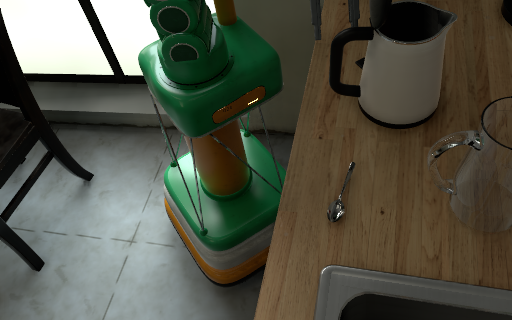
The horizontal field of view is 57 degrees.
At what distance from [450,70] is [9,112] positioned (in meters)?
1.553

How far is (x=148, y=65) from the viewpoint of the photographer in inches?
47.99

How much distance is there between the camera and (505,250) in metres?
0.751

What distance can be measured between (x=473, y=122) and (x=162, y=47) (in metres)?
0.667

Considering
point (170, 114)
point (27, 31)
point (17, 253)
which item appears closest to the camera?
point (170, 114)

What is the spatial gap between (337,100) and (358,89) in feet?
0.213

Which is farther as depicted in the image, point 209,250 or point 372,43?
point 209,250

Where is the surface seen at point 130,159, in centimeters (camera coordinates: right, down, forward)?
(-57.6, -0.2, 218.2)

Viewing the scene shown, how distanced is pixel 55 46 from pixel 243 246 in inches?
55.30

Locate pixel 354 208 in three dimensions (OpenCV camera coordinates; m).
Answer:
(0.173, 0.085, 0.833)

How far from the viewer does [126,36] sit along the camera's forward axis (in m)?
2.135

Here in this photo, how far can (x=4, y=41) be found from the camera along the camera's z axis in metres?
1.570

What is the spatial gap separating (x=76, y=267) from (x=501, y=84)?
63.72 inches

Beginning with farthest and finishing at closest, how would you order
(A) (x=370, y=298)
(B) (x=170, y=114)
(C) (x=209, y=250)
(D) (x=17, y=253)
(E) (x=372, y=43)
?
1. (D) (x=17, y=253)
2. (C) (x=209, y=250)
3. (B) (x=170, y=114)
4. (E) (x=372, y=43)
5. (A) (x=370, y=298)

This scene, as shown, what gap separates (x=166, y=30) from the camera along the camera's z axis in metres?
1.037

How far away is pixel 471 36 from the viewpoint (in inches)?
41.69

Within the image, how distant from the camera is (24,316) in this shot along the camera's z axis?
177.8 cm

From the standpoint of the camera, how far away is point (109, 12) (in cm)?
204.2

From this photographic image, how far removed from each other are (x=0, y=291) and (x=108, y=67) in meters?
1.103

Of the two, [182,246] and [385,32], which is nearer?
[385,32]

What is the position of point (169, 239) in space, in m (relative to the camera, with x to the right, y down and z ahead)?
(-0.345, 0.317, 1.898)

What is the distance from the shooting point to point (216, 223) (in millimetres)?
1564
